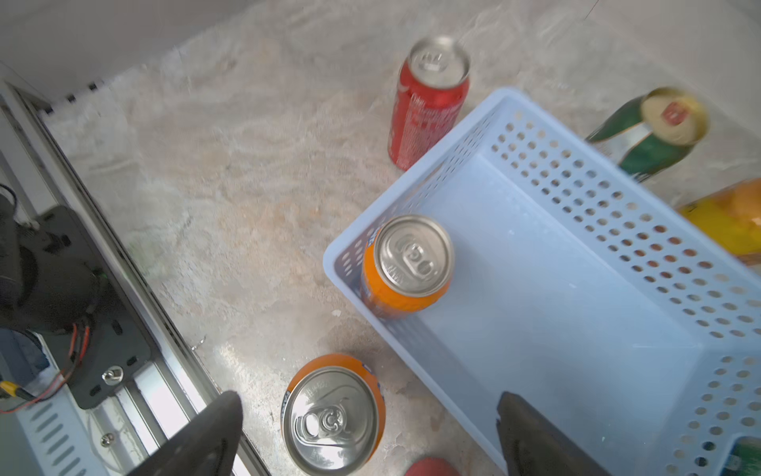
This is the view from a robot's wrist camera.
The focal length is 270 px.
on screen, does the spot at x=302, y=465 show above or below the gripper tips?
below
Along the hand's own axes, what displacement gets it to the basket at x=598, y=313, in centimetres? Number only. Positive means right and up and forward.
(+24.4, -9.4, +16.8)
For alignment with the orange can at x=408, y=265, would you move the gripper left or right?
right
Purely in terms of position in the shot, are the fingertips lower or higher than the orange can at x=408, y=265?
lower
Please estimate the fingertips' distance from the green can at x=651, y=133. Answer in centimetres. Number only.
30.2
